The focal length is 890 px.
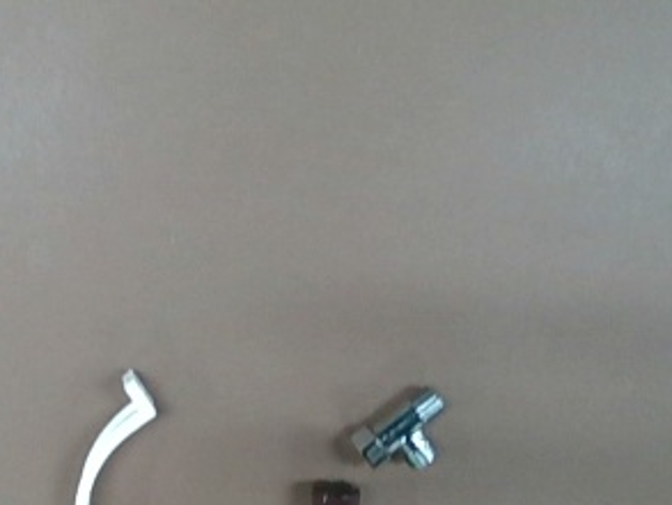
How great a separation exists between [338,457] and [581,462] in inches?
6.14

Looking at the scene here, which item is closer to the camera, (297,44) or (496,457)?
(297,44)

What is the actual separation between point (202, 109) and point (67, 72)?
0.081 metres

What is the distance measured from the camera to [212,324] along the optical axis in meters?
0.532

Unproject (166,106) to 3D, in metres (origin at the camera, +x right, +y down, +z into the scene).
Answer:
(-0.099, -0.084, 0.518)

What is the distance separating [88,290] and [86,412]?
0.245ft

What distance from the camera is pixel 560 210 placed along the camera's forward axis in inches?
22.30

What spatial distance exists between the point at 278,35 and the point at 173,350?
19.4 centimetres

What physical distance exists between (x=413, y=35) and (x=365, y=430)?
0.234m

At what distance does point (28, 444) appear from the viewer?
51.6 cm

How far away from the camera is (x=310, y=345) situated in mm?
544

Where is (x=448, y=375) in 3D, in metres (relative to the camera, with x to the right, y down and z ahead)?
(0.068, 0.077, 0.562)

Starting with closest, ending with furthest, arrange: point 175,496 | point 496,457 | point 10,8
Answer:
point 10,8 < point 175,496 < point 496,457

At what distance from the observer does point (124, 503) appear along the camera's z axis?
530mm

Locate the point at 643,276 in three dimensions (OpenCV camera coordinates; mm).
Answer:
(186, 16, 580)

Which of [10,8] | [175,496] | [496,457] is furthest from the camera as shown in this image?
[496,457]

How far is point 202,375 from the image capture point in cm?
53.4

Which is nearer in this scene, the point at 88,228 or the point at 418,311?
the point at 88,228

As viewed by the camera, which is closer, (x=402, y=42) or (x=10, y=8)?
(x=10, y=8)

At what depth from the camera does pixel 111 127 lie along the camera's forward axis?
0.513m

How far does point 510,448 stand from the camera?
0.572 metres

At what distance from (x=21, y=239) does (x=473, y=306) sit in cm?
27.6

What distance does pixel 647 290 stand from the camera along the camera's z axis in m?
0.581
